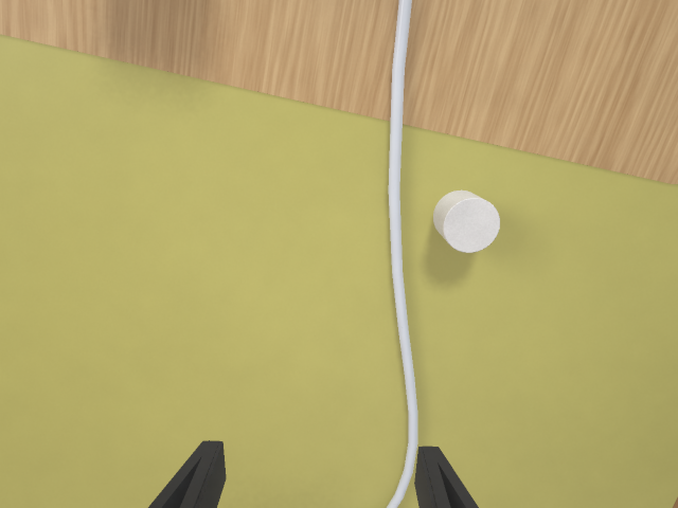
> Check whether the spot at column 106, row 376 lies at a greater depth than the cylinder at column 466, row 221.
Yes.
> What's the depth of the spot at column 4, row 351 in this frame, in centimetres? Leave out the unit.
21.5
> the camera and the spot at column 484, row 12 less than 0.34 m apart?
Yes.
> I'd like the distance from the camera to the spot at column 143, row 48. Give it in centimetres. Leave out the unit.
16.9
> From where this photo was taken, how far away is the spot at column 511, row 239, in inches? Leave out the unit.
7.7
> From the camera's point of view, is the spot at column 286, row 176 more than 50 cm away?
No.
